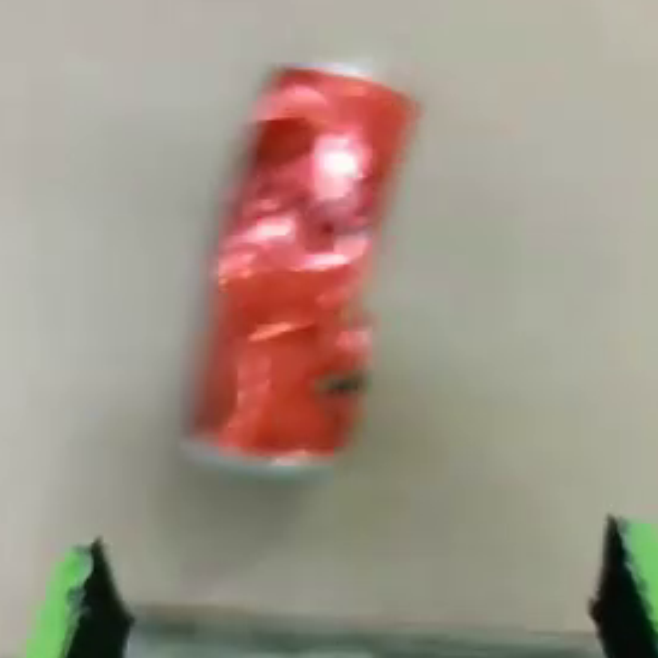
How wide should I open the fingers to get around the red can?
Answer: 50 mm
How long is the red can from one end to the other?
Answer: 131 mm
